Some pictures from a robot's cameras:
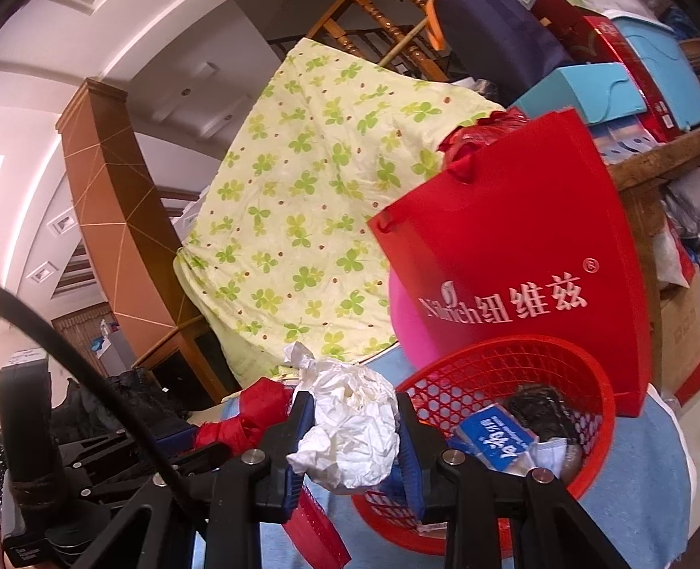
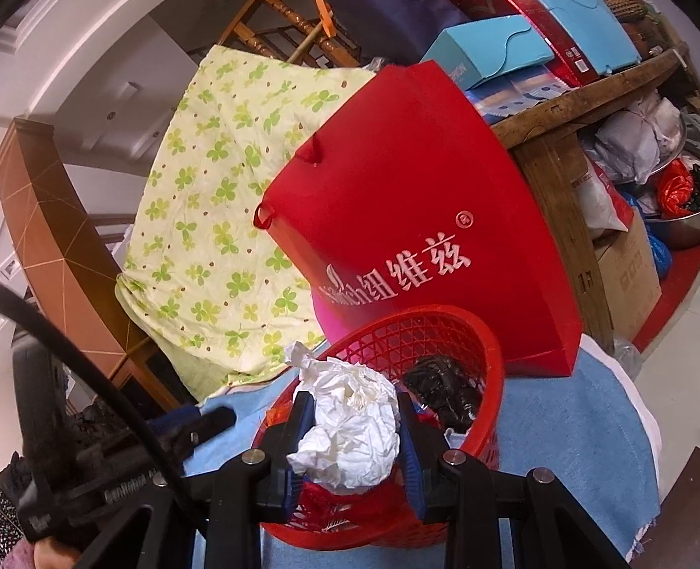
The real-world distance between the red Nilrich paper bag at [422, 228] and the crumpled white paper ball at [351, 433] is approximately 18.7 cm.
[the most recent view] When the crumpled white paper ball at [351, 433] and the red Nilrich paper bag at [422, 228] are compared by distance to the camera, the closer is the crumpled white paper ball.
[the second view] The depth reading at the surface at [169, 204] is 113.0 cm.
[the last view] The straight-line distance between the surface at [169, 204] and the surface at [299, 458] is 137.2 cm.
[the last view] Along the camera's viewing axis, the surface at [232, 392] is 89.2 cm out.
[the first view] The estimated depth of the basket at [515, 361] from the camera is 28.3 cm.
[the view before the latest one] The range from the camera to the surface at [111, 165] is 111.8 cm.
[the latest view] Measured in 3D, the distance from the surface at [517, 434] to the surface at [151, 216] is 147.6 cm.
